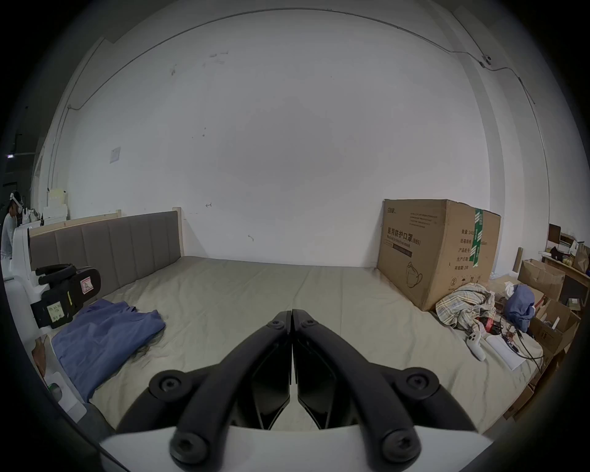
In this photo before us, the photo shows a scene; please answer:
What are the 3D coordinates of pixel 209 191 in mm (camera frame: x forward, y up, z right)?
(1143, 328, -623)

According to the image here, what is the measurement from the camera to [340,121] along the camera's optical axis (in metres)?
1.013

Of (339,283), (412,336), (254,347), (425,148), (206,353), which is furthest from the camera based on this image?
(425,148)

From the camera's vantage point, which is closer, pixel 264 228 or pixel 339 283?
pixel 339 283

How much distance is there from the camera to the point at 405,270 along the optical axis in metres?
0.803

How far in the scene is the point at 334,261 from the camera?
120.1 centimetres

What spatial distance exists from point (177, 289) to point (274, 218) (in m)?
0.736

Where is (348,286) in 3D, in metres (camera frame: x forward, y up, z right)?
(0.868, -0.264, 0.283)

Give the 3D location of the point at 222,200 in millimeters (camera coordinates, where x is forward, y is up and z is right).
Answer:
(1153, 253, -513)

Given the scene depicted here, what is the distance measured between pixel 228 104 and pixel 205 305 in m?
1.342

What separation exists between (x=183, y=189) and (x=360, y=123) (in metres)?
1.399

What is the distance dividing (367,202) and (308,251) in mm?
530

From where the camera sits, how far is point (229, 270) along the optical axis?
3.288 feet

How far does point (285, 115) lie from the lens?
1022 mm

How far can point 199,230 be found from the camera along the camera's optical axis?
1.198 m

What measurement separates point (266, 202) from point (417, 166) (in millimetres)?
1156

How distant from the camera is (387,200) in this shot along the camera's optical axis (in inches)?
41.87

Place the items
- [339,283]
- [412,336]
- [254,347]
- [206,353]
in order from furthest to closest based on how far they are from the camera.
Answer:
[339,283], [412,336], [206,353], [254,347]

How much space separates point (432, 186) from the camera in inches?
41.68

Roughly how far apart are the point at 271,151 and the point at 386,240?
96.7 centimetres

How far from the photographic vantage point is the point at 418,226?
720 millimetres

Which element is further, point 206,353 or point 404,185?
point 404,185
